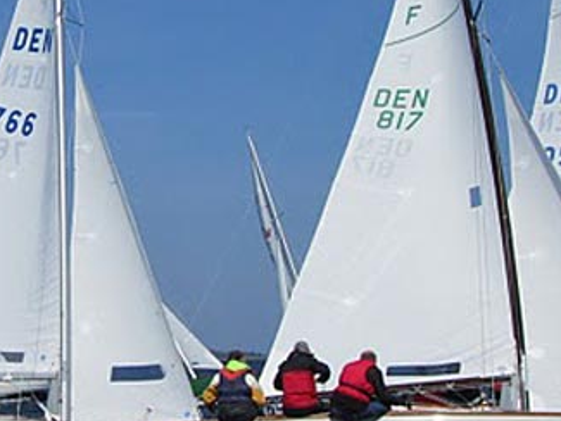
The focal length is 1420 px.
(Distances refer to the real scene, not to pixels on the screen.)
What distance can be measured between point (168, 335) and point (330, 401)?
518cm

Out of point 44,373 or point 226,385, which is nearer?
point 226,385

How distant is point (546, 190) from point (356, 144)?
2822 mm

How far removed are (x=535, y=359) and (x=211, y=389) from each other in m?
4.40

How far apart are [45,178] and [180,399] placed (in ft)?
13.8

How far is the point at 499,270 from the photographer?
18858 mm

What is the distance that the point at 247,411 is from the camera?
1598cm

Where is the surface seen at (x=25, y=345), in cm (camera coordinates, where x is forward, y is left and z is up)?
(2156, 389, -207)

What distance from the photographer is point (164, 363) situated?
2052cm

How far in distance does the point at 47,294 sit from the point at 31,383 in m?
1.38

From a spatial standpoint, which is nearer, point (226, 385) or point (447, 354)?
point (226, 385)

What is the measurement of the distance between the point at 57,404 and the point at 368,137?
6.11 metres

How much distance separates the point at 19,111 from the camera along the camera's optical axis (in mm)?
22142

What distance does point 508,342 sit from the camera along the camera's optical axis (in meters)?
18.6

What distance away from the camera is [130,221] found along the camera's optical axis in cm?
2094

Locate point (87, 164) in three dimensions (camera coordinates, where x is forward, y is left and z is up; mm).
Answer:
(21091, 2880, 675)

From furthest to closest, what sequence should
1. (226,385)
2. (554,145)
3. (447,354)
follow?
(554,145)
(447,354)
(226,385)

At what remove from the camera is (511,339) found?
1853cm

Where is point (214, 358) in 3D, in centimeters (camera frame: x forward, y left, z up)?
(2872, 132, -295)

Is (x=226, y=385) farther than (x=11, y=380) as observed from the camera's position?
No

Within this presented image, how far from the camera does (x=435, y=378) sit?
62.3 feet

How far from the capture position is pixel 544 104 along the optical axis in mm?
27273

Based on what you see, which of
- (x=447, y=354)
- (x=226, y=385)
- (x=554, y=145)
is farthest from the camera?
(x=554, y=145)
